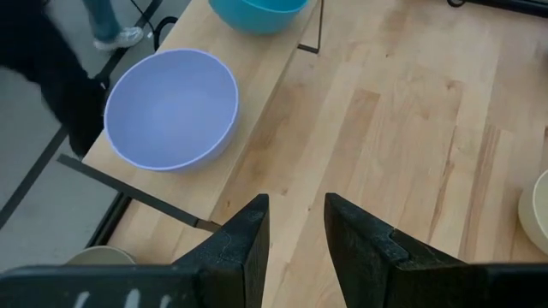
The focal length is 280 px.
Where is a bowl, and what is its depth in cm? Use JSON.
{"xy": [172, 108], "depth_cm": 35.0}
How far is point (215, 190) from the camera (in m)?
0.34
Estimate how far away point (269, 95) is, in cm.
38.0
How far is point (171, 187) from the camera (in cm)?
34.4
